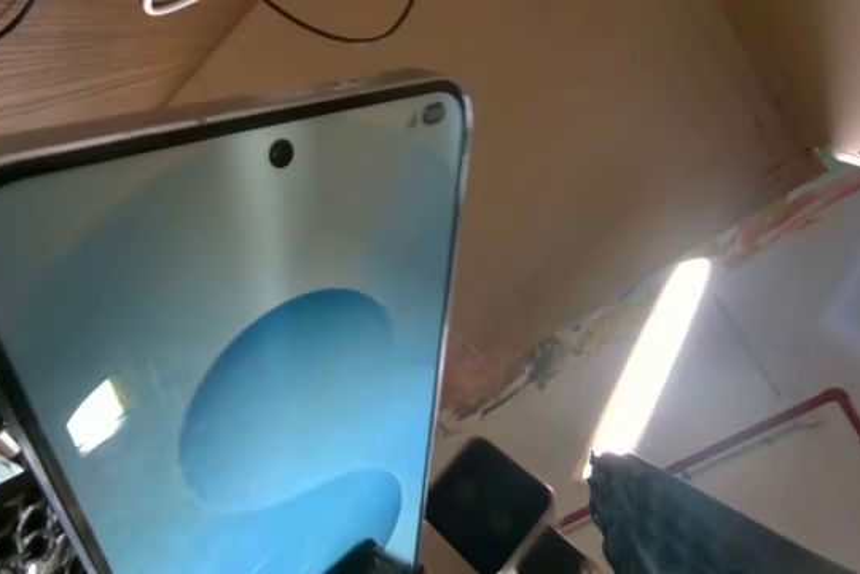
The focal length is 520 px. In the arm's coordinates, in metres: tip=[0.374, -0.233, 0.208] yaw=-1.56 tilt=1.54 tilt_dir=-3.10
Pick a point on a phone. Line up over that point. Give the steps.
Phone: pixel (191, 255)
Where the gripper would land: (329, 448)
Gap right in the image: about 0.018 m (measured parallel to the ground, though from here the point appears left of the landing spot)
Gap up in the image: about 0.016 m
Image right, in the arm's axes = (cos(yaw), sin(yaw)) = (cos(-1.56), sin(-1.56)) = (0.011, -1.000)
Image up, in the arm's axes = (-sin(yaw), cos(yaw)) = (1.000, 0.011)
Move = gap right * image right + gap up * image up = 0.018 * (0.011, -1.000) + 0.016 * (1.000, 0.011) = (0.016, -0.018) m
Goal = tip + move = (0.374, -0.233) + (0.016, -0.018) = (0.390, -0.251) m
Distance to move = sqrt(0.016^2 + (-0.018)^2) = 0.024 m
Lined up before the move (within 0.02 m)? 0.024 >= 0.02, so no
